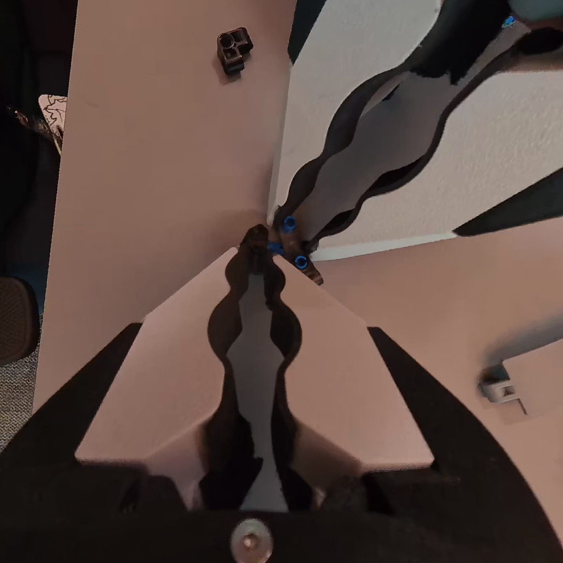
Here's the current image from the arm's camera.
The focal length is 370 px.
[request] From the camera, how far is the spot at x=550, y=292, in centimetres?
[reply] Approximately 17.1 cm.
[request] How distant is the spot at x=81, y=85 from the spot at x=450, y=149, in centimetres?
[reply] They're about 15.6 cm apart.
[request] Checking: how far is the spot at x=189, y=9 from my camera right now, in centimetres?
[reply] Looks like 16.9 cm.
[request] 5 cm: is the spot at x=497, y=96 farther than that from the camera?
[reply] yes
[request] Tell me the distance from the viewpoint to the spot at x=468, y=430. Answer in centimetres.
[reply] Estimated at 7.1 cm.
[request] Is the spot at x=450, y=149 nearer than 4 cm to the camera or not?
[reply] no
